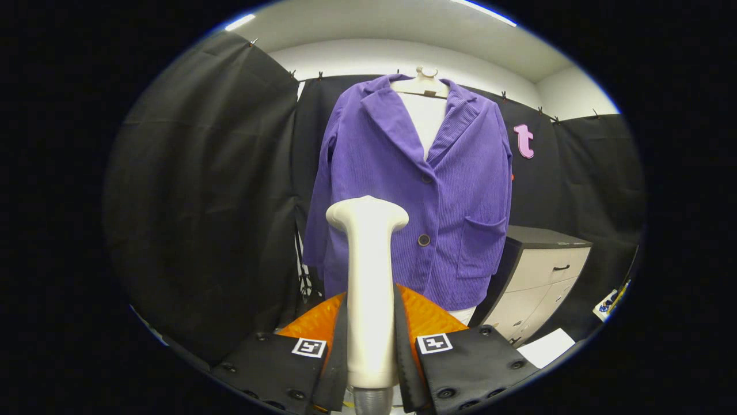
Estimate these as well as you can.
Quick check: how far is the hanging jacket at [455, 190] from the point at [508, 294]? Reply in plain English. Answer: Straight-line distance, the hanging jacket at [455, 190] to the point at [508, 294]: 0.389 meters.
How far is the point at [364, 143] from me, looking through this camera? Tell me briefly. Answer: The depth of the point at [364, 143] is 0.351 meters.
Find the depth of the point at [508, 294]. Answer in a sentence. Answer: Along the camera's viewing axis, the point at [508, 294] is 0.387 meters out.
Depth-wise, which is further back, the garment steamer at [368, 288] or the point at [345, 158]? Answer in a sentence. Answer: In this photo, of the garment steamer at [368, 288] and the point at [345, 158], the more distant one is the point at [345, 158].
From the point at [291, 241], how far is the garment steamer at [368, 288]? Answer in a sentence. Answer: The Euclidean distance from the point at [291, 241] to the garment steamer at [368, 288] measures 1.101 meters.
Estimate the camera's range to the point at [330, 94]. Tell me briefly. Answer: The depth at the point at [330, 94] is 1.018 meters.
